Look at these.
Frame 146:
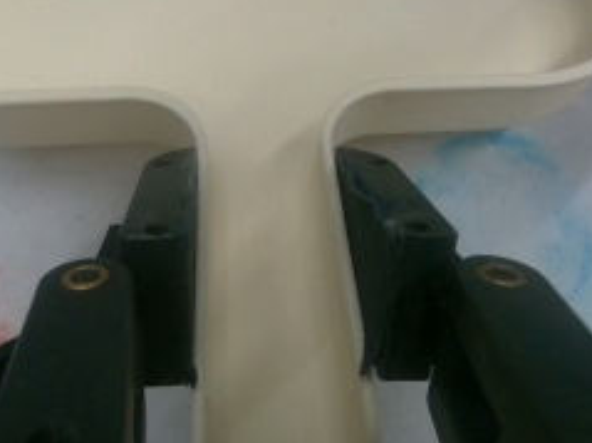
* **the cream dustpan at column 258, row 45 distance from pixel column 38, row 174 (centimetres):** 6.6
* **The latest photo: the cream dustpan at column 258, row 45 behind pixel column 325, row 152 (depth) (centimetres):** 3.5
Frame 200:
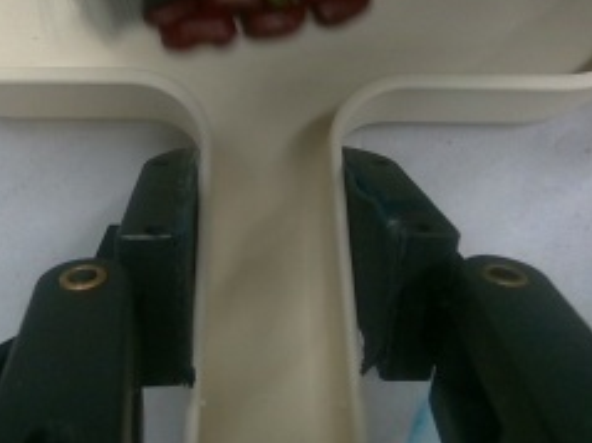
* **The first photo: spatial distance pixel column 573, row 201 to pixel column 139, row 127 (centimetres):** 10.7
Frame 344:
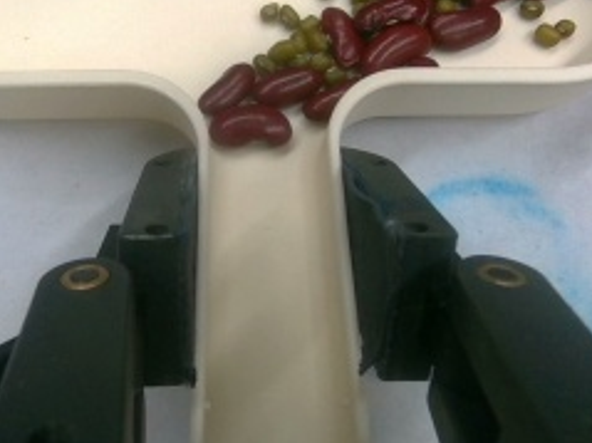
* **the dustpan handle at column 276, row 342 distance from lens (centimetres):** 9.7
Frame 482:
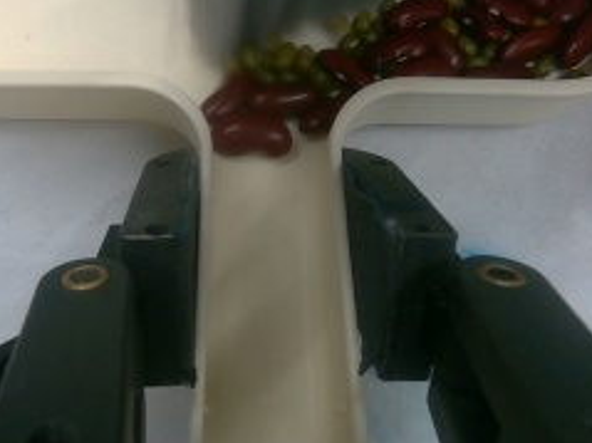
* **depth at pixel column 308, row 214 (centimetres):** 10.3
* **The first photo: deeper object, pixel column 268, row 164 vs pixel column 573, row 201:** pixel column 573, row 201
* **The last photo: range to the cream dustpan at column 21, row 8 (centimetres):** 11.2
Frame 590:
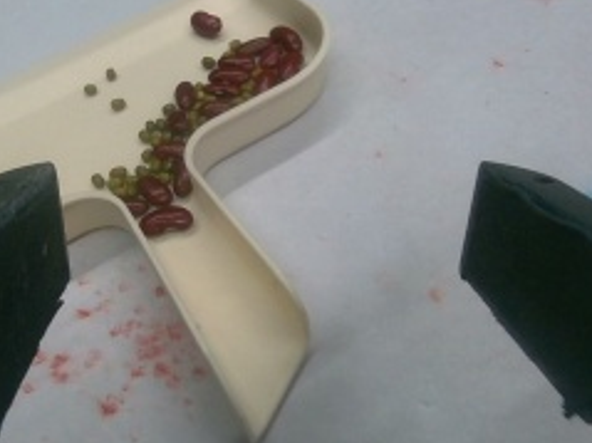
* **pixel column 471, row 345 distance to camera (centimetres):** 14.2
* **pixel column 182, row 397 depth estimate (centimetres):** 13.6
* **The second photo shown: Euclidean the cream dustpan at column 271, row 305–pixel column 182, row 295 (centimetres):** 2.9
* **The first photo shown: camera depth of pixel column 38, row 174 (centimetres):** 13.4
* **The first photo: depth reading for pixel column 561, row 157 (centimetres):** 14.5
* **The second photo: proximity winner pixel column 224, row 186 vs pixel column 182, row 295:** pixel column 182, row 295
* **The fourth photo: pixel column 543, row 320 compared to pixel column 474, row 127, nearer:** pixel column 543, row 320
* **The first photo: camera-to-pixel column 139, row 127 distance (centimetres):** 10.9
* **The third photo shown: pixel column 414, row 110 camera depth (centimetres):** 11.8
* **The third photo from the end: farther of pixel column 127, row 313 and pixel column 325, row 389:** pixel column 325, row 389
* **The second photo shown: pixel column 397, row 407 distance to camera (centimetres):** 10.5
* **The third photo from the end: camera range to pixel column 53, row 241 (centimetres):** 10.8
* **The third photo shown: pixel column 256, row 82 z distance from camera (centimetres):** 11.1
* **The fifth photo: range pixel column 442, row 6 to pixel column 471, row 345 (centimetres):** 14.5
